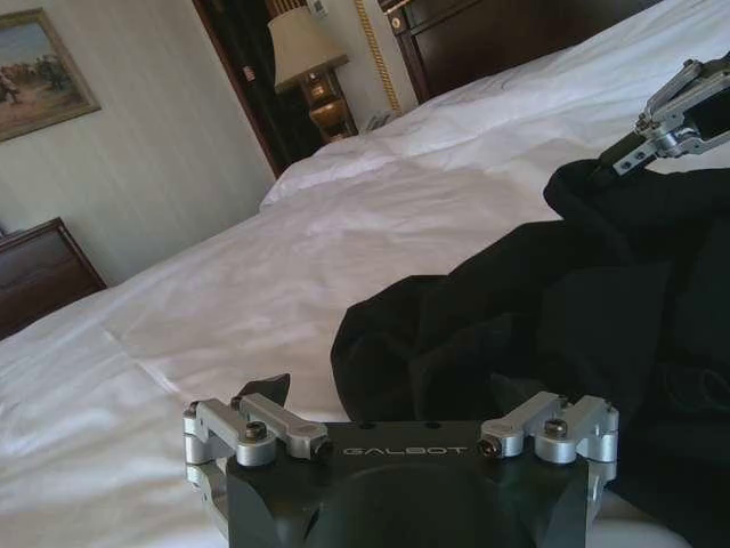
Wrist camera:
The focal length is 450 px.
depth from camera for the spot at pixel (621, 186)
In millimeters, please. Roughly is fine. Leave out the unit.
=> 316
Going by depth from the camera, is the spot at pixel (122, 204) the nearer one relative to the spot at pixel (146, 458)? Yes or no?
=> No.
How far is the spot at pixel (573, 140) from the spot at pixel (621, 186)? In millimeters, please. Roughly is fine. Leave out the unit.
=> 491
I want to know how far the spot at pixel (19, 242) is from the camera. In millimeters, please. Roughly is fine. Leave out the unit.
=> 2262
Q: distance between the spot at pixel (132, 188) and the spot at pixel (19, 242)? In millimeters, please. Roughly is fine. Leave out the unit.
=> 878
Does the gap between the lens and the spot at pixel (573, 140) exceed 1000 millimetres? Yes or no?
=> No.
What is the Euclidean distance between the spot at pixel (146, 458) and the spot at pixel (122, 204)? In millimeters, please. Roughly is fine. Leave out the unit.
=> 3030
